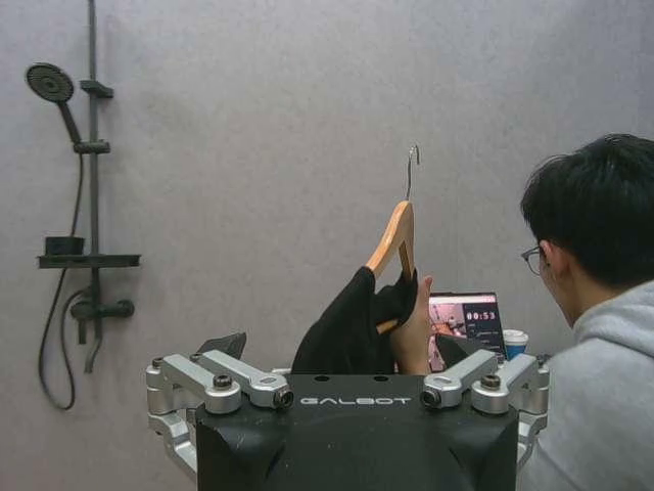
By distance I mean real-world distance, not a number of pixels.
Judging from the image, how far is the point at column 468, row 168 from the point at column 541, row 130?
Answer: 27.9 cm or so.
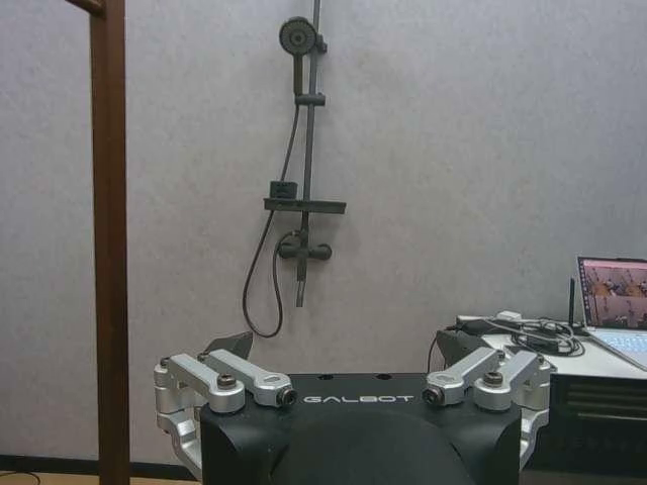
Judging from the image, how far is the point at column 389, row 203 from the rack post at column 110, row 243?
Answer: 99.8 cm or so.
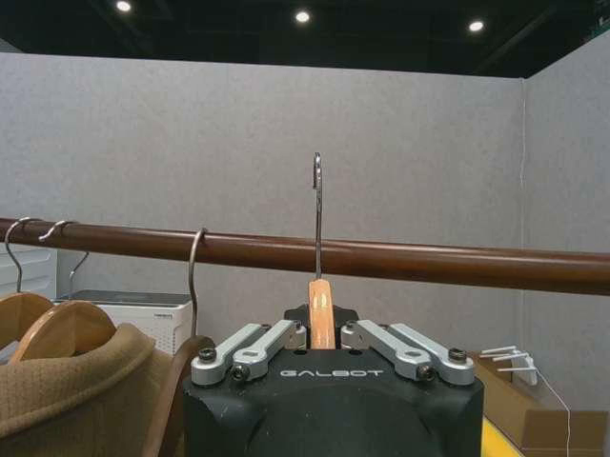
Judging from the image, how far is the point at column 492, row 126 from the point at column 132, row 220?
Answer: 181.0 cm or so.
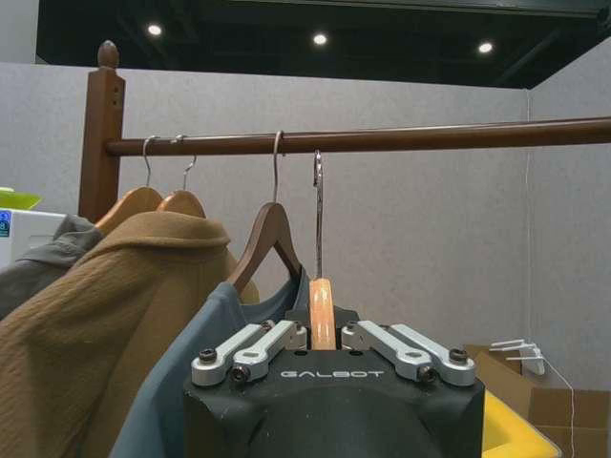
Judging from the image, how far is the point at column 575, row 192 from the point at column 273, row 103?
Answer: 148.7 cm or so.
